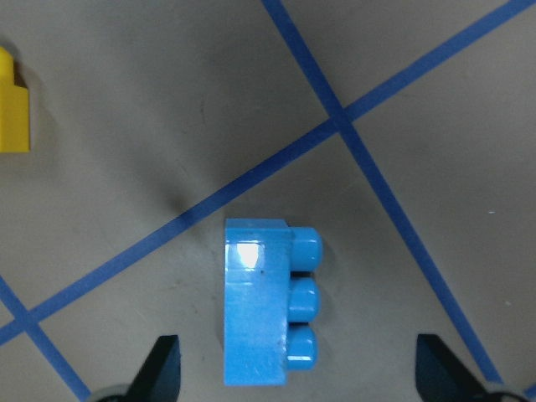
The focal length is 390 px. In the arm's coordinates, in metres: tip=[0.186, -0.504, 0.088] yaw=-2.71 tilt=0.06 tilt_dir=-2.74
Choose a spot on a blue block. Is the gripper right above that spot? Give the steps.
Blue block: pixel (270, 306)
Going straight down, the gripper lands at: (285, 290)
Error right in the picture ~ -0.009 m
Error up in the picture ~ -0.009 m
Picture right, in the arm's axes = (cos(yaw), sin(yaw)) = (cos(-2.71), sin(-2.71)) = (-0.908, -0.418)
Picture up, in the arm's axes = (-sin(yaw), cos(yaw)) = (0.418, -0.908)
Move = error right * picture right + error up * picture up = -0.009 * (-0.908, -0.418) + (-0.009) * (0.418, -0.908) = (0.004, 0.012) m
Goal = tip + move = (0.186, -0.504) + (0.004, 0.012) = (0.190, -0.492) m
Length of the move = sqrt(0.004**2 + 0.012**2) = 0.013 m
Lined up (within 0.02 m)? 0.013 < 0.02, so yes
